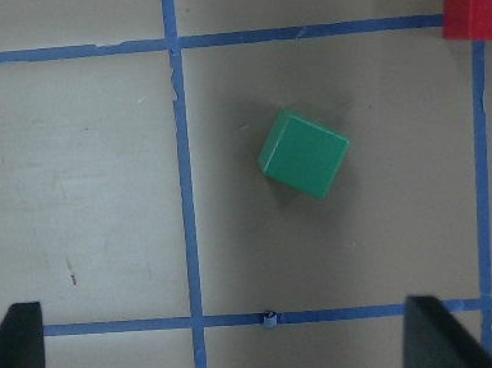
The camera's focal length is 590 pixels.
* **jaw alignment to the red block:** right by 210 millimetres; up by 95 millimetres
* **remaining stroke from fingertips to the red block:** 271 millimetres
